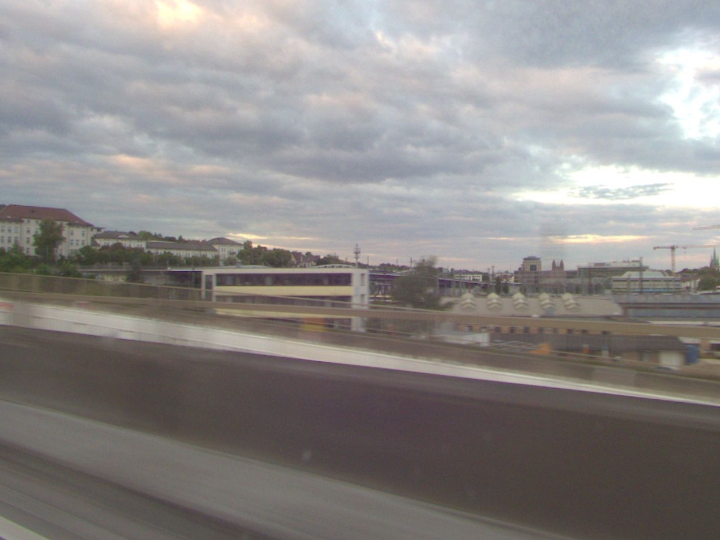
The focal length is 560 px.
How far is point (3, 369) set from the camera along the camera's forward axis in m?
5.76

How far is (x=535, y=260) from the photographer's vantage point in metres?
14.4

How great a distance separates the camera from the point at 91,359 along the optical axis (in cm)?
500

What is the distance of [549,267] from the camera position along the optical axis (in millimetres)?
14342

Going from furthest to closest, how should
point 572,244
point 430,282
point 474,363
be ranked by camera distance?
point 430,282
point 474,363
point 572,244

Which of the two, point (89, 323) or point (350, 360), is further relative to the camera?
point (89, 323)

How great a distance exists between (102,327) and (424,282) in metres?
49.4

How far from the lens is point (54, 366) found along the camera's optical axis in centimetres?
526

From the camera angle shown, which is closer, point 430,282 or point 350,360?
point 350,360

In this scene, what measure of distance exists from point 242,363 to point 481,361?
633 centimetres

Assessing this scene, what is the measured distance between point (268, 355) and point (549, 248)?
7483mm

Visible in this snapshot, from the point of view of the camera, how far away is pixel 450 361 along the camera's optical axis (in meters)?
15.6

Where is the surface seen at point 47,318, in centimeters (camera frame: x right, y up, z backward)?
(-979, -146, -1828)

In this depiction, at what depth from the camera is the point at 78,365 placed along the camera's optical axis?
508 centimetres

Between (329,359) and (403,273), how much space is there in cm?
5715

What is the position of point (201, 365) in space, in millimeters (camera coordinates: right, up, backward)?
(-4142, -2407, -15091)

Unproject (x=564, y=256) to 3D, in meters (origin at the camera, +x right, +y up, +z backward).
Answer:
(5.31, 0.35, -14.14)

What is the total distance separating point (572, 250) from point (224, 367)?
366 inches

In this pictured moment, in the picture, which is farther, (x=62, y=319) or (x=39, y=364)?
(x=62, y=319)

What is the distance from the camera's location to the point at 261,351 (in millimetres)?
13445

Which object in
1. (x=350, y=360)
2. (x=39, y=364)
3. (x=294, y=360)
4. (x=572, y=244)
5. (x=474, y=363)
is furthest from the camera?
(x=474, y=363)

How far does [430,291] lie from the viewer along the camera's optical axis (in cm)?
6653

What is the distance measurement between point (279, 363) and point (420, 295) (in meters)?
51.6
